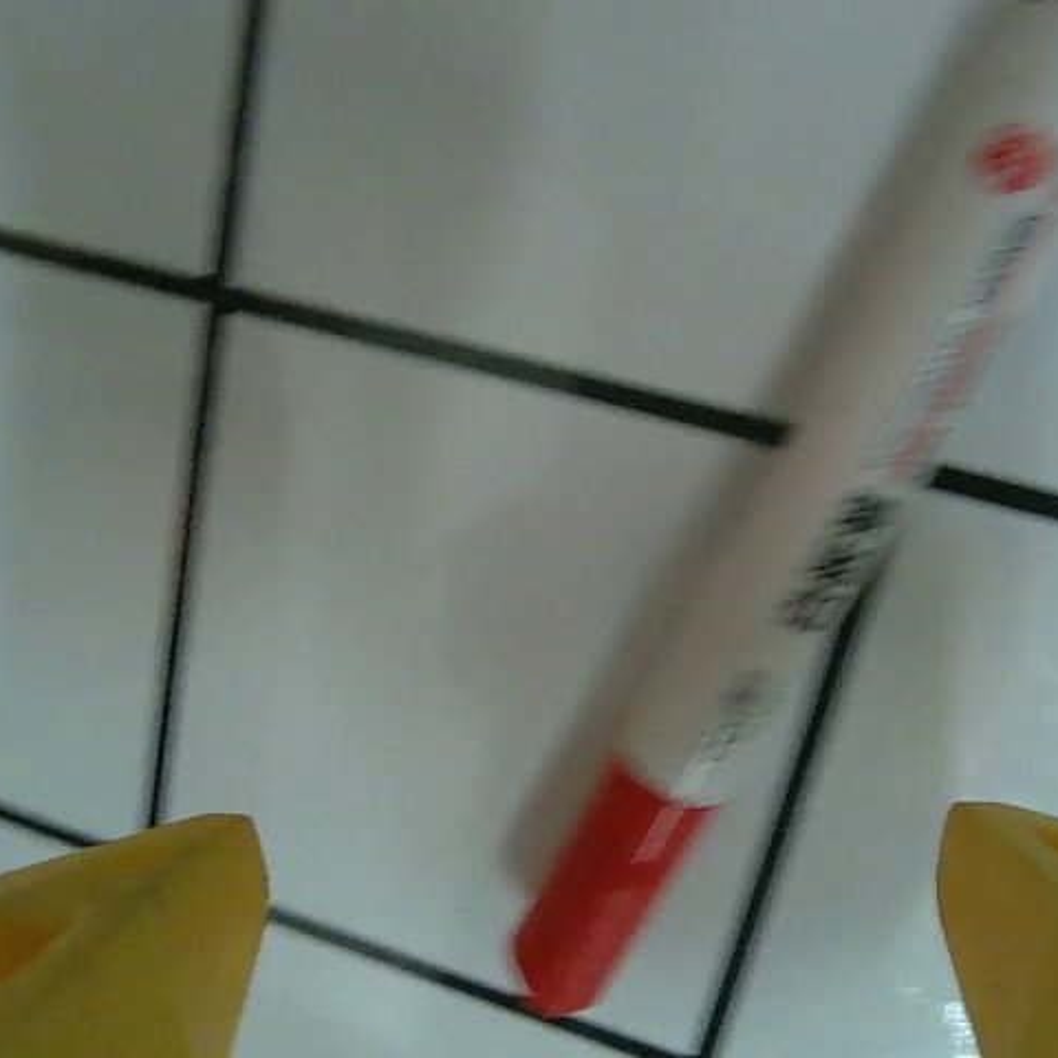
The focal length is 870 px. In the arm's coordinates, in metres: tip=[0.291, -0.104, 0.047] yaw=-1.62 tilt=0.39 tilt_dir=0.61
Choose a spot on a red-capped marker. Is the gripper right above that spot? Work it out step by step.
Red-capped marker: pixel (865, 508)
Going straight down, the gripper lands at: (639, 765)
Gap right in the picture: about 0.027 m
Gap up in the picture: about 0.034 m
Picture right, in the arm's axes = (cos(yaw), sin(yaw)) = (cos(-1.62), sin(-1.62)) = (-0.049, -0.999)
Picture up, in the arm's axes = (-sin(yaw), cos(yaw)) = (0.999, -0.049)
Move = gap right * picture right + gap up * picture up = 0.027 * (-0.049, -0.999) + 0.034 * (0.999, -0.049) = (0.033, -0.029) m
New position = tip + move = (0.291, -0.104) + (0.033, -0.029) = (0.324, -0.133) m
Length of the move = sqrt(0.033^2 + (-0.029)^2) = 0.044 m
Lined up (within 0.02 m)? 0.044 >= 0.02, so no
